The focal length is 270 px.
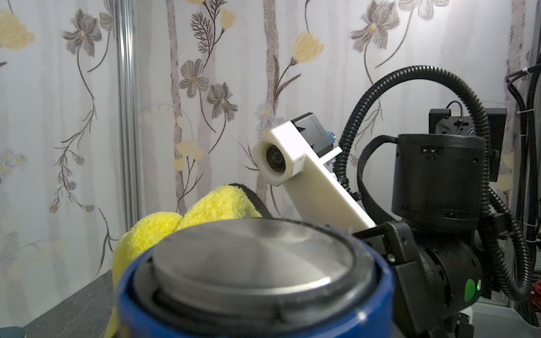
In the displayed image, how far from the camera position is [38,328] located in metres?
0.545

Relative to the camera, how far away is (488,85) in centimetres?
65.4

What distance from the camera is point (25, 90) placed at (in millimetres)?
567

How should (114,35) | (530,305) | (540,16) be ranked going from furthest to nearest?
(114,35) > (530,305) > (540,16)

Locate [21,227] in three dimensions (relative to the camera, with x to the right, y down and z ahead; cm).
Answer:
(-54.0, 11.9, 57.7)

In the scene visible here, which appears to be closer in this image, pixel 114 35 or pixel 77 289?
pixel 77 289

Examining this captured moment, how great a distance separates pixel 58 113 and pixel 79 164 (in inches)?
5.07

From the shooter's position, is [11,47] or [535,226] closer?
[11,47]

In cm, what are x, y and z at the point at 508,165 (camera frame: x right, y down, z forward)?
(56.5, -0.9, 67.0)

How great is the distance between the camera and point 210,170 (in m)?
0.816

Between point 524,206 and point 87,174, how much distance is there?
1086 millimetres

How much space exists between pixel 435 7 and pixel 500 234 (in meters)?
0.639

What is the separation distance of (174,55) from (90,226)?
0.512 metres

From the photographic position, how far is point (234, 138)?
787 millimetres

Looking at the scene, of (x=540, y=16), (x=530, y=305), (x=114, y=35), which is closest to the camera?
(x=540, y=16)

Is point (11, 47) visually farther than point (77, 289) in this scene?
No

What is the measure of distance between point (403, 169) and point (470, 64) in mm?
621

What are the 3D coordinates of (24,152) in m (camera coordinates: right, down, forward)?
(-0.539, -0.034, 0.573)

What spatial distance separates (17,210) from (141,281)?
71.8 centimetres

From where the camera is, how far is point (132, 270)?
7.1cm

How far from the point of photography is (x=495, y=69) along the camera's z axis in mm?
646

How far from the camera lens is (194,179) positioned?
0.830m

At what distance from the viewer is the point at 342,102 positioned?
2.358ft
